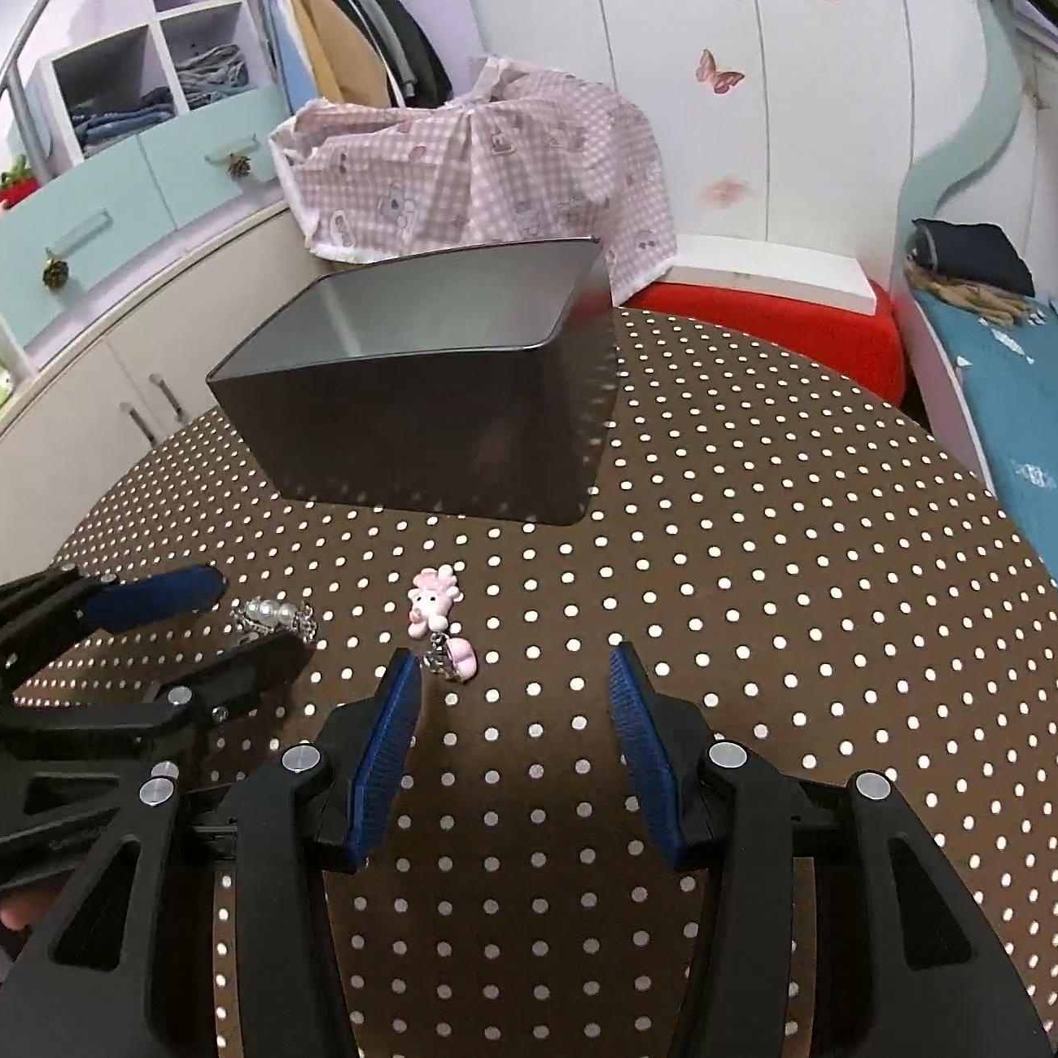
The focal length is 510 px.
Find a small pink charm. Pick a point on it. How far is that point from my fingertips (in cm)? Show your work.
Where the fingertips would meet: pixel (512, 682), depth ≈ 12.9 cm
Small pink charm: pixel (434, 592), depth ≈ 15.6 cm
Forward = object depth − fingertip depth = 15.6 − 12.9 = 2.7 cm
Right of the fingertips ≈ -2.4 cm
Down from the fingertips ≈ -2.1 cm
Distance = √(forward² + right² + down²) = √(2.7² + (-2.4)² + (-2.1)²) = 4.2 cm
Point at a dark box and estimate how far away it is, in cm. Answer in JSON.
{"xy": [452, 380], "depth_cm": 13.5}
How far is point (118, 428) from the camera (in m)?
0.623
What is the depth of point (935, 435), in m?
0.699
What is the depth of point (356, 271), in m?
0.208
